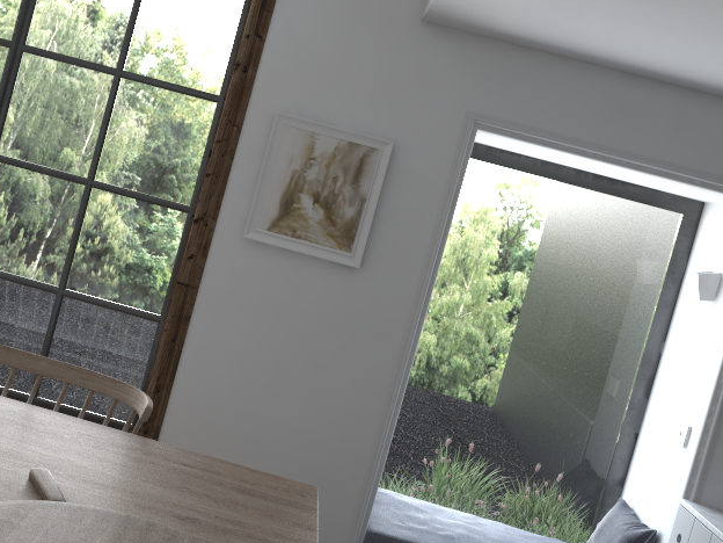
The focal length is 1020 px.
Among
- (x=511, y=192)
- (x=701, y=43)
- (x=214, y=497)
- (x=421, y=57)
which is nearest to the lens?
(x=214, y=497)

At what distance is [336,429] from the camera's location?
378cm

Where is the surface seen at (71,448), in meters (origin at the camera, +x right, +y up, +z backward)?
(-0.67, -0.41, -2.35)

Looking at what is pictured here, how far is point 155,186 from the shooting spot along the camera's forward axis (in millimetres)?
3824

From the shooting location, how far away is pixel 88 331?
3859mm

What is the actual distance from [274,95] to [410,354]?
106 cm

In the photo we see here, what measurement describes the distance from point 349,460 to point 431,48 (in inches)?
59.7

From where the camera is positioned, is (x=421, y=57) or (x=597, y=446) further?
(x=597, y=446)

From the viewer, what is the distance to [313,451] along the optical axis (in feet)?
12.4

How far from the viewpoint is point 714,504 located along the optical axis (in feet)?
12.7

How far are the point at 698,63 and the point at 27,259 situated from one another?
2.45 m

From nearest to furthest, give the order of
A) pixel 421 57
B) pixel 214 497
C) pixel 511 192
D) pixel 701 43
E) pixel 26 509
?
1. pixel 26 509
2. pixel 214 497
3. pixel 701 43
4. pixel 421 57
5. pixel 511 192

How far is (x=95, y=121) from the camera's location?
379 centimetres

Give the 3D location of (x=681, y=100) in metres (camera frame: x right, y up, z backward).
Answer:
(1.12, 0.61, -3.74)

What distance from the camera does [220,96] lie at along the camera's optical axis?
380 centimetres

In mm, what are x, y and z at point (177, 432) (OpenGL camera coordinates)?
(-673, -591, -3760)

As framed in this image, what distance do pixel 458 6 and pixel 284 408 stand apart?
60.9 inches

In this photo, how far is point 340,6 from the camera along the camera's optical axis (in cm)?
366

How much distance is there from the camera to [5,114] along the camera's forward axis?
3772mm

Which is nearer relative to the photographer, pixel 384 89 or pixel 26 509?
pixel 26 509

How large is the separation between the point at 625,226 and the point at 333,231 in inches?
53.4

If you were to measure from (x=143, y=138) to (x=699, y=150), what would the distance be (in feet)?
6.60

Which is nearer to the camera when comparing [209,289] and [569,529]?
[209,289]
